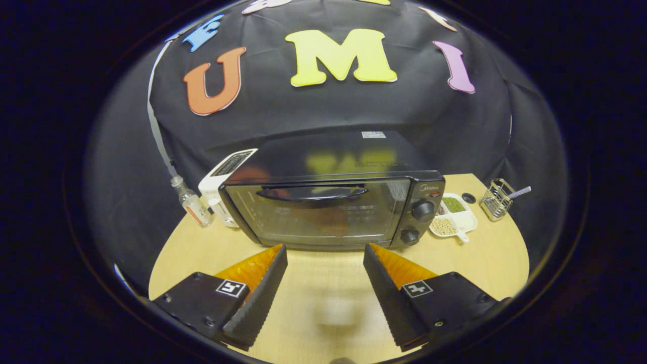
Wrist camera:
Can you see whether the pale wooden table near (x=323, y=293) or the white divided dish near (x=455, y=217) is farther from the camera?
white divided dish
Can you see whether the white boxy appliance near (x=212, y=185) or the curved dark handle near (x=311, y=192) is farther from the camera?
white boxy appliance
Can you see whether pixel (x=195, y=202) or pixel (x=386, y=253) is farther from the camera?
pixel (x=195, y=202)
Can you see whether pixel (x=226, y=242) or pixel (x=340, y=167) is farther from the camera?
pixel (x=226, y=242)
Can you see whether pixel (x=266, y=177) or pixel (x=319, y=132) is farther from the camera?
pixel (x=319, y=132)
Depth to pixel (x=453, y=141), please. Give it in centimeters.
50.1
